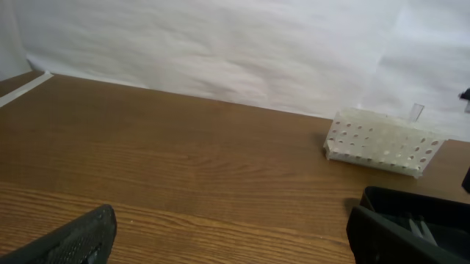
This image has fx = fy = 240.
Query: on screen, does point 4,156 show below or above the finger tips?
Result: In the picture, point 4,156 is above the finger tips.
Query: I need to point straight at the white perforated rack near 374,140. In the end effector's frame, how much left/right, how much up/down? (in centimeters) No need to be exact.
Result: It's 25 cm to the right and 14 cm down.
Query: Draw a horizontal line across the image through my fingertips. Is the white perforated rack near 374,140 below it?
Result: No.
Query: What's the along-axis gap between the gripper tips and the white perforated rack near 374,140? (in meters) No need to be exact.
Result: Roughly 0.34 m.
